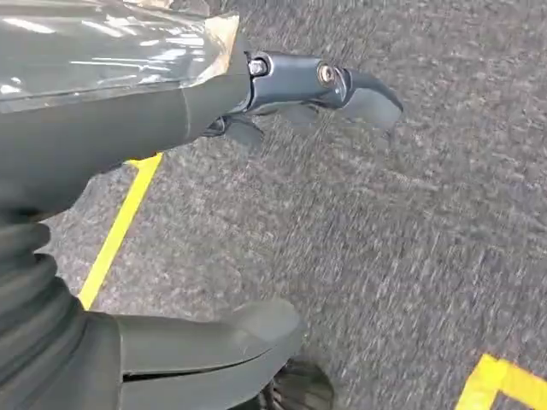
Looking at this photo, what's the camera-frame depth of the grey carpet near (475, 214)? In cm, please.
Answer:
37 centimeters.
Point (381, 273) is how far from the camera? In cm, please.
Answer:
39 centimeters.
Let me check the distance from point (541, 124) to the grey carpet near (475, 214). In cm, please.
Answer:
12 centimeters.
